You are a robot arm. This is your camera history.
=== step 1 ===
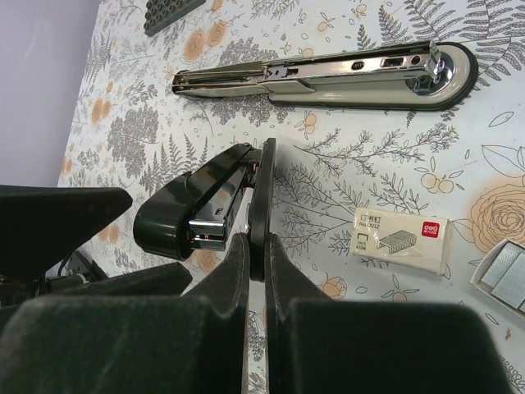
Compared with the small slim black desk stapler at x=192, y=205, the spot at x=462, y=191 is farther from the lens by 1.4 in.
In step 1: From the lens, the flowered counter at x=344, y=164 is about 9.4 in away.
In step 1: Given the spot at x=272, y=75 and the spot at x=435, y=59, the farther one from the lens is the spot at x=272, y=75.
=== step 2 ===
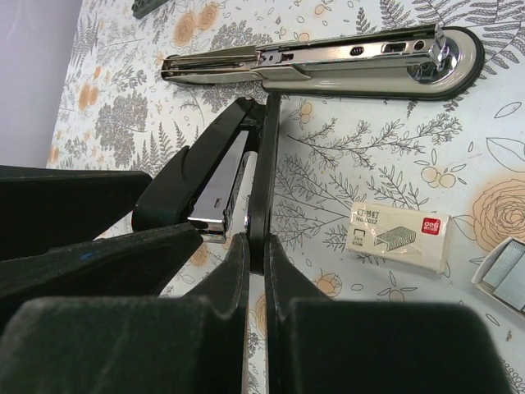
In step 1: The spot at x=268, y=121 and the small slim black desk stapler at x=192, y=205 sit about 6.5 in from each other.
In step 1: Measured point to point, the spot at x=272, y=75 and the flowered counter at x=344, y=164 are 3.7 in apart.
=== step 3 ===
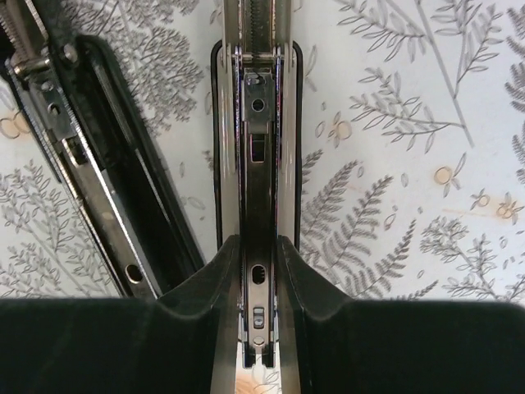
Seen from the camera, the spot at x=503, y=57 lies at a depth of 5.4 in.
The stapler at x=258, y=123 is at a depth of 4.6 in.
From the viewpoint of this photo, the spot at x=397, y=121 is 5.7 in away.
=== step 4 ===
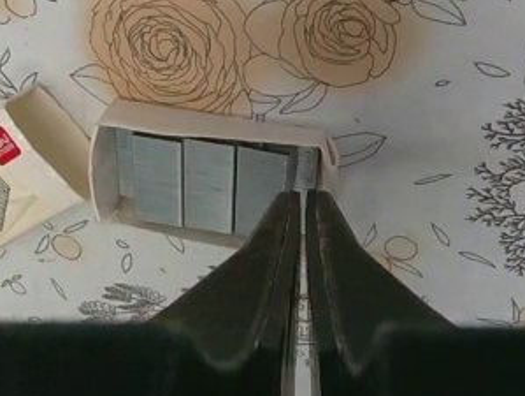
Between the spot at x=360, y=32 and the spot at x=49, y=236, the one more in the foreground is the spot at x=360, y=32.
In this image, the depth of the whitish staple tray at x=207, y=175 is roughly 6.6 in.
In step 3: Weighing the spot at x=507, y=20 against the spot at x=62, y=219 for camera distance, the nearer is the spot at x=507, y=20.
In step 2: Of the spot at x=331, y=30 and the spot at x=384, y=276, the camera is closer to the spot at x=384, y=276.
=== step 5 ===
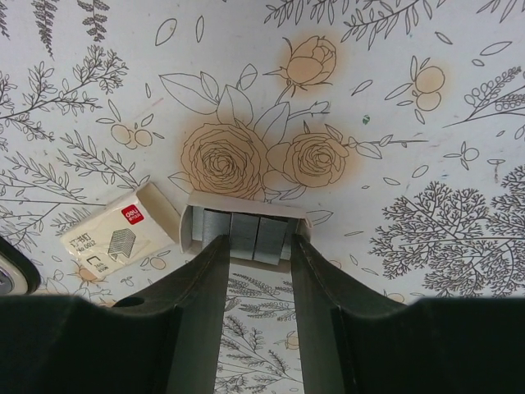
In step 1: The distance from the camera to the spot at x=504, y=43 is 7.1 in.
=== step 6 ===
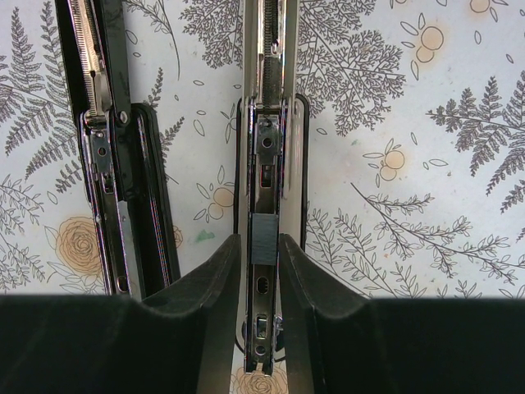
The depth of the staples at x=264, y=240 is 6.1 in.
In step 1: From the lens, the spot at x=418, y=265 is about 7.2 in away.
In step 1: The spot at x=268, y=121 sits 11.6 in from the camera.
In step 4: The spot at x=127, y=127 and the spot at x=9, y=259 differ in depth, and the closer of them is the spot at x=127, y=127.
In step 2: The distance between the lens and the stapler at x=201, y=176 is 6.3 in.
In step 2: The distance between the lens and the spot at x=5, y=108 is 23.5 in.
